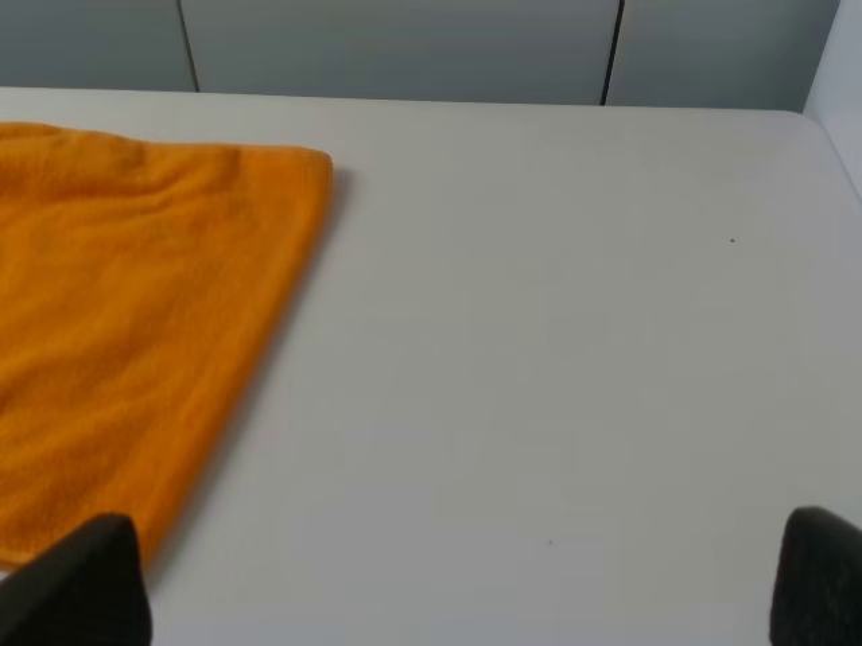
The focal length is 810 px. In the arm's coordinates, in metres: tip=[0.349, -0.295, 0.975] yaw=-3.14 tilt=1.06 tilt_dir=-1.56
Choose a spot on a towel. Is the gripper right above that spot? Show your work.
Towel: at (154, 259)
Spot straight below the gripper: below the image
Error right in the image: about -0.184 m
Error up in the image: about 0.307 m
Image right, in the arm's axes = (cos(yaw), sin(yaw)) = (cos(-3.14), sin(-3.14)) = (-1.000, -0.002)
Image up, in the arm's axes = (-sin(yaw), cos(yaw)) = (0.002, -1.000)
Move = error right * image right + error up * image up = -0.184 * (-1.000, -0.002) + 0.307 * (0.002, -1.000) = (0.185, -0.307) m
New position = tip + move = (0.349, -0.295) + (0.185, -0.307) = (0.534, -0.602) m
Distance to move = sqrt(0.185^2 + (-0.307)^2) = 0.358 m
Lined up (within 0.02 m)? 0.358 >= 0.02, so no
